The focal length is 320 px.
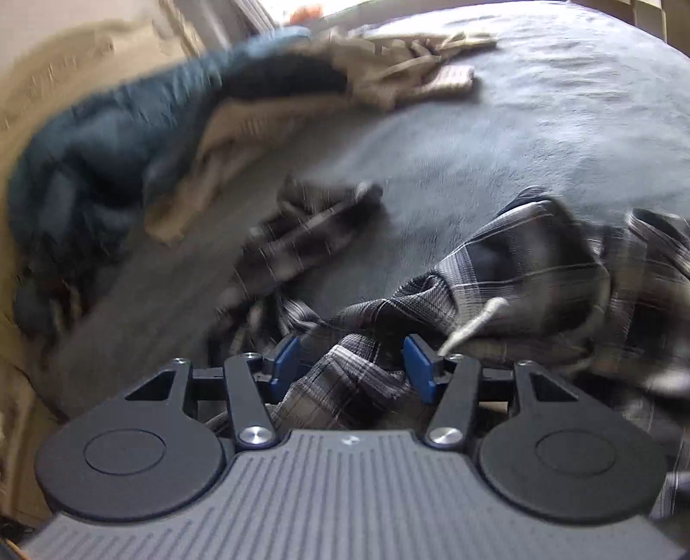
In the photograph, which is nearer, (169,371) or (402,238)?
(169,371)

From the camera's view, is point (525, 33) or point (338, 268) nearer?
point (338, 268)

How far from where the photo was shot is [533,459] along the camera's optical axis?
0.160 feet

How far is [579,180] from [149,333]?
0.54 meters

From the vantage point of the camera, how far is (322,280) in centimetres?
30.5

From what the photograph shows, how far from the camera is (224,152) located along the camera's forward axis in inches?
21.25

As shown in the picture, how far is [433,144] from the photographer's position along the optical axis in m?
0.38

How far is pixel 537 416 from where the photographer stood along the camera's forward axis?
0.200 ft

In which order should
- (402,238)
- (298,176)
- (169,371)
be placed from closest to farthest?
(169,371), (402,238), (298,176)

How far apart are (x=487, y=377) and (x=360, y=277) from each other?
0.21m

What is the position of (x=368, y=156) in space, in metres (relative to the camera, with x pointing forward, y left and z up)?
(0.416, -0.022, 0.162)

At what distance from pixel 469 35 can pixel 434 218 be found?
0.69m

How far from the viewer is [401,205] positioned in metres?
0.33

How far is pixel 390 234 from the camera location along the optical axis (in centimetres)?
30.5

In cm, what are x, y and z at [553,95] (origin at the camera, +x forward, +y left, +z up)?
(35.3, -29.9, 26.9)

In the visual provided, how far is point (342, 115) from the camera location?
1.793 feet

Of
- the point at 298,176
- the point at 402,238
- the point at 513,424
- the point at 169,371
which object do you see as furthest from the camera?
the point at 298,176

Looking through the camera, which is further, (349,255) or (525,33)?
(525,33)

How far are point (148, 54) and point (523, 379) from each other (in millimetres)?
2099

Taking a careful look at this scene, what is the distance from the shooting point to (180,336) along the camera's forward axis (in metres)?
0.34

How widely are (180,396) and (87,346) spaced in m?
0.58

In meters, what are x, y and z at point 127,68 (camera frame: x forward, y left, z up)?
(1.114, 1.179, 1.097)

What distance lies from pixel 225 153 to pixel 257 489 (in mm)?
604
